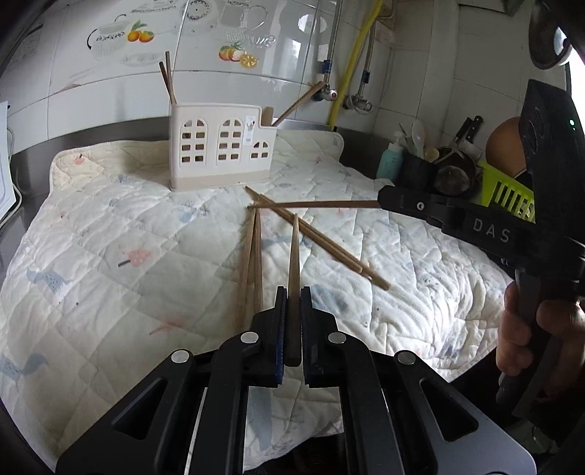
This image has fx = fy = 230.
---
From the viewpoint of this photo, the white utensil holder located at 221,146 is 13.0 inches away.
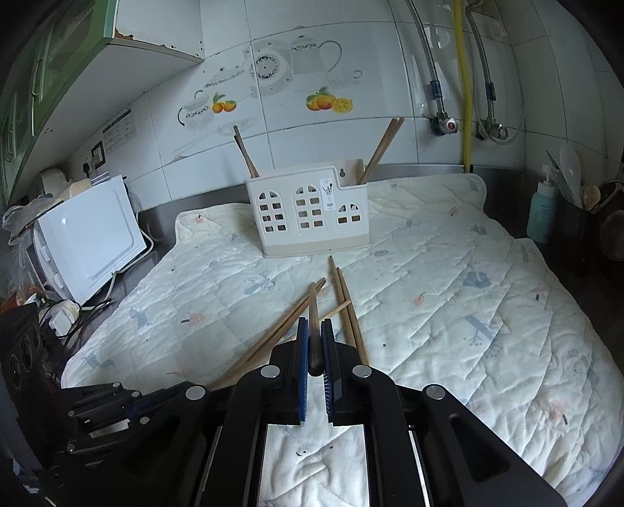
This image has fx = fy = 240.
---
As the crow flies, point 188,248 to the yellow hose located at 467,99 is 29.2 inches.
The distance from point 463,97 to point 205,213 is 27.1 inches.
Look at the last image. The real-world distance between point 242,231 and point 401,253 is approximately 14.5 inches.
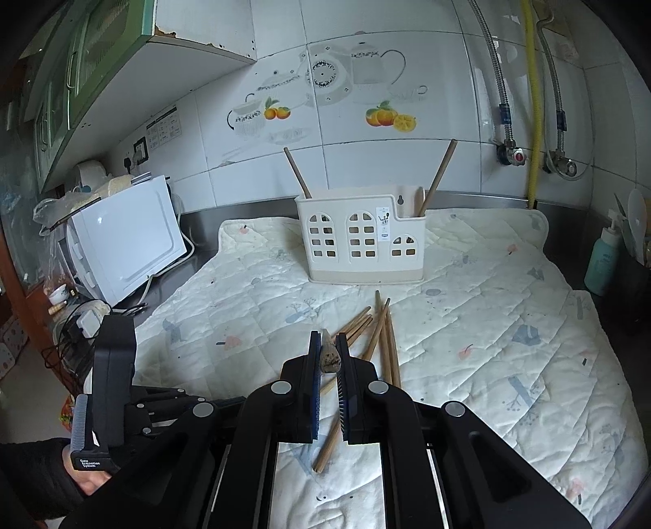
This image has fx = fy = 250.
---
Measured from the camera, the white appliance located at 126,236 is 18.1 inches away.
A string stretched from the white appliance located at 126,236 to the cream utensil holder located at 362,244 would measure 21.3 inches.
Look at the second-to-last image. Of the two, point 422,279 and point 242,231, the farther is point 242,231.
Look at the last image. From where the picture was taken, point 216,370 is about 10.7 inches away.
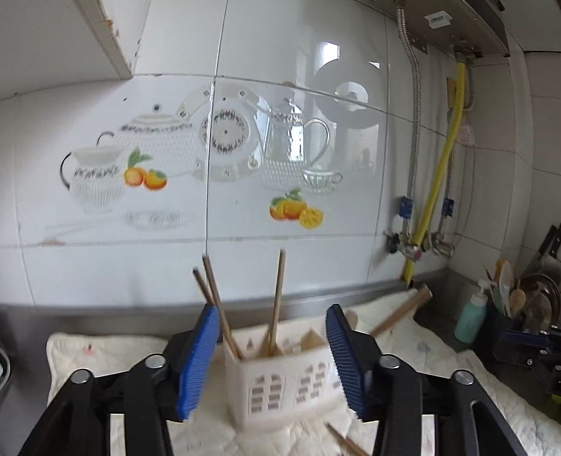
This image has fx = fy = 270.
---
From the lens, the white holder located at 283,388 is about 10.9 inches away.
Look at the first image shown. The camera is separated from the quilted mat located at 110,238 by 7.9 inches.
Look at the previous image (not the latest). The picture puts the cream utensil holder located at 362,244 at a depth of 14.5 inches.
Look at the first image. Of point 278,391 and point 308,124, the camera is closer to point 278,391.
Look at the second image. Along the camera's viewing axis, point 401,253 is 14.3 inches out.
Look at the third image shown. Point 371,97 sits 15.7 inches from the camera.
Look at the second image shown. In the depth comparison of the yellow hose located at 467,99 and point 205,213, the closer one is the yellow hose located at 467,99.
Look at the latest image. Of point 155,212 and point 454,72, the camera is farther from point 454,72.
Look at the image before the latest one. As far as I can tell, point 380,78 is 14.6 inches from the camera.
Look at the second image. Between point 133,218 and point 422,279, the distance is 28.3 inches.
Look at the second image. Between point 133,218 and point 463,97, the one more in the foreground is point 463,97.
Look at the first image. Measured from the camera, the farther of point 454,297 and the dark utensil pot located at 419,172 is the dark utensil pot located at 419,172.
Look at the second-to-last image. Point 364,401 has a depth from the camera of 3.0 inches.
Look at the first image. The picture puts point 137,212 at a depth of 10.0 inches.
